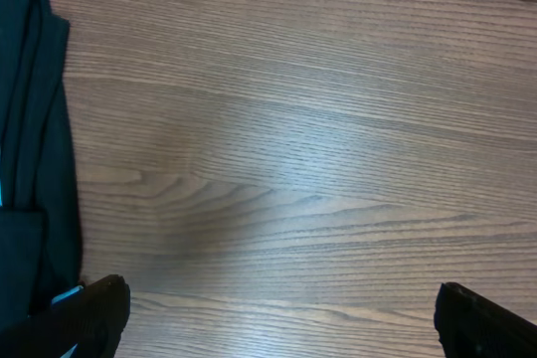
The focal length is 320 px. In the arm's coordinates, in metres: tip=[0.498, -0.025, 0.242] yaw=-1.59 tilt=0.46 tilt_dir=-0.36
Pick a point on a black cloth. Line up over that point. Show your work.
Black cloth: at (15, 149)
Going straight down, the gripper lands at: (244, 206)
Gap right in the image ≈ -0.206 m
Gap up in the image ≈ 0.054 m
Image right, in the arm's axes = (cos(yaw), sin(yaw)) = (cos(-1.59), sin(-1.59)) = (-0.019, -1.000)
Image up, in the arm's axes = (-sin(yaw), cos(yaw)) = (1.000, -0.019)
Move = gap right × image right + gap up × image up = -0.206 × (-0.019, -1.000) + 0.054 × (1.000, -0.019) = (0.058, 0.205) m
Goal = tip + move = (0.498, -0.025) + (0.058, 0.205) = (0.556, 0.180) m
Length of the move = √(0.058² + 0.205²) = 0.213 m
Lined up before the move (within 0.02 m)? 0.213 ≥ 0.02, so no
